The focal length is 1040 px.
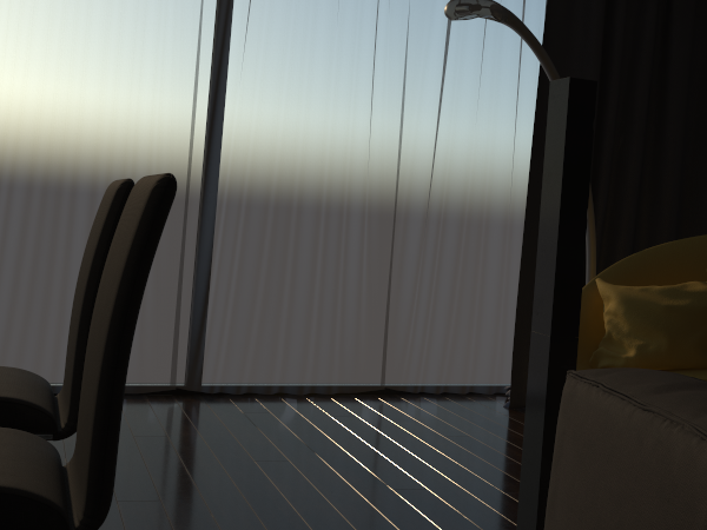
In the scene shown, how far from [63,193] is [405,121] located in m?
1.76

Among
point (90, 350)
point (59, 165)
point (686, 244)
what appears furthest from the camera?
point (59, 165)

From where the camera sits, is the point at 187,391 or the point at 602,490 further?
the point at 187,391

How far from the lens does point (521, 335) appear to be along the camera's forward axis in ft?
17.5

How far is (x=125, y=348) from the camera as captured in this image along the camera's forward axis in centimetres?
162

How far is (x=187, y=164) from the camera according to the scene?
4.99 meters

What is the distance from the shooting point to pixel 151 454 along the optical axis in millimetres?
3893

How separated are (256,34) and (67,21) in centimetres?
88

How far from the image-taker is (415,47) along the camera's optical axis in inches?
212

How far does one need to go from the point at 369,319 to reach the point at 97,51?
6.21 feet

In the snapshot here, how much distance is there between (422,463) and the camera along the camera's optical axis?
13.2ft

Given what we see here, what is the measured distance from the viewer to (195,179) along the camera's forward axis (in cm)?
501

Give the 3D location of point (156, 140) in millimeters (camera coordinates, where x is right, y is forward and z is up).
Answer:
(-927, 4938, 589)

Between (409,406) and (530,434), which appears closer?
(530,434)

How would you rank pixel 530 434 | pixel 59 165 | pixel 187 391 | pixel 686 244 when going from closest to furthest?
pixel 530 434 < pixel 686 244 < pixel 59 165 < pixel 187 391

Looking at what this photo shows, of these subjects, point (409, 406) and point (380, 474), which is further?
point (409, 406)

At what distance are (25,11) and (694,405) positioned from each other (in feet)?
12.8

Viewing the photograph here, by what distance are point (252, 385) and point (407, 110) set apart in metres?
1.62

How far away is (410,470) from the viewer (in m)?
3.89

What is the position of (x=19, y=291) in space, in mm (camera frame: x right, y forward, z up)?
(-1476, 4735, -112)

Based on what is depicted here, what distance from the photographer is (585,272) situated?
554 centimetres

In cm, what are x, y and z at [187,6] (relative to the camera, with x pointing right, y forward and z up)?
(-79, 494, 124)

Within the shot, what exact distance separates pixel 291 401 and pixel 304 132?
134 cm
